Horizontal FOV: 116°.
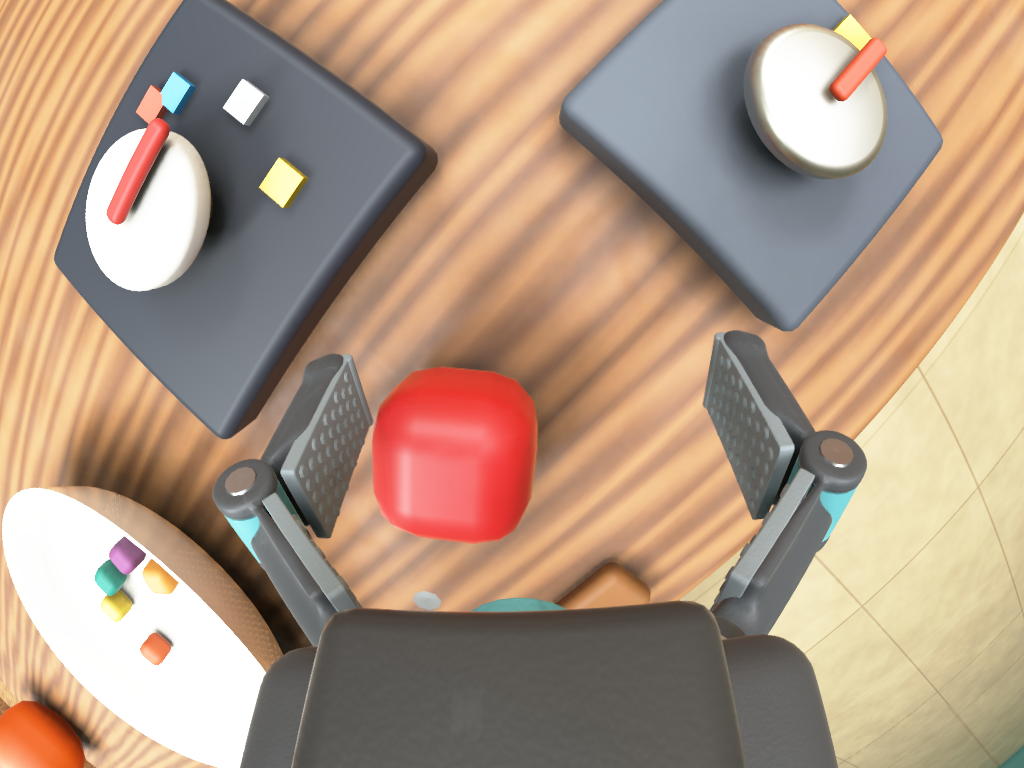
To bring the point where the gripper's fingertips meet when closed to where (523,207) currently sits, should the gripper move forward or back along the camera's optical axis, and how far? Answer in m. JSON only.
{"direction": "forward", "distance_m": 0.040}

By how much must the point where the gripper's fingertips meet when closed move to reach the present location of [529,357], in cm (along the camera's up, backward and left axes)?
(0.8, -5.7, -0.1)

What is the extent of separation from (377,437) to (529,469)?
49 mm

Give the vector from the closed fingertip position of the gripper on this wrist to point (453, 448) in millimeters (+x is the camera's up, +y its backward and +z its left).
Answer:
(-21, -11, 23)

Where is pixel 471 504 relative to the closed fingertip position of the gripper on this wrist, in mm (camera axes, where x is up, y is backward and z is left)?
(-39, -15, 18)

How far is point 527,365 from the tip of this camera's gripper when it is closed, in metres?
0.06

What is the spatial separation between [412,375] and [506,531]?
62mm

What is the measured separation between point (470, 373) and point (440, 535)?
0.182ft

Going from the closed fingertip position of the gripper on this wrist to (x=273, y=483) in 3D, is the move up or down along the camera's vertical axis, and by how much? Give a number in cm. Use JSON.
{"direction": "down", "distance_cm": 2.2}

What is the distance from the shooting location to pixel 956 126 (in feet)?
0.48

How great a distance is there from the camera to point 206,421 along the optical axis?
17.7 centimetres

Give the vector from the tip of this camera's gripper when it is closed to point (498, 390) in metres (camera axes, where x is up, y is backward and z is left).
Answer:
(-0.004, -0.026, 0.010)

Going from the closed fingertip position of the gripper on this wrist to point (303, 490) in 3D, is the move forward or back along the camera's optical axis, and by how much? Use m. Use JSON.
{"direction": "back", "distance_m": 0.035}

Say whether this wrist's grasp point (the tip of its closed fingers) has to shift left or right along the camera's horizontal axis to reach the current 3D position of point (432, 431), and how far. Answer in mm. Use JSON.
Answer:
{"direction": "left", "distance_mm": 29}

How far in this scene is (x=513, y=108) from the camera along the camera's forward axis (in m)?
0.17

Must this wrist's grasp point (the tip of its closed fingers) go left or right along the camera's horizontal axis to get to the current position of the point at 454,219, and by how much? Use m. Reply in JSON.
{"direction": "left", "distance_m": 0.027}

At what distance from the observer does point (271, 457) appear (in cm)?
10.1

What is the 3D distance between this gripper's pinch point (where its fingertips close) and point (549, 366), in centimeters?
5.8

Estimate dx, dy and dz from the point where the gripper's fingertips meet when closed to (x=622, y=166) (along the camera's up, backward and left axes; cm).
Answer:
(6.6, -1.0, -2.9)

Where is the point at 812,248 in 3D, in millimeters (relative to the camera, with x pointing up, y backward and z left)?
(45, -145, -101)
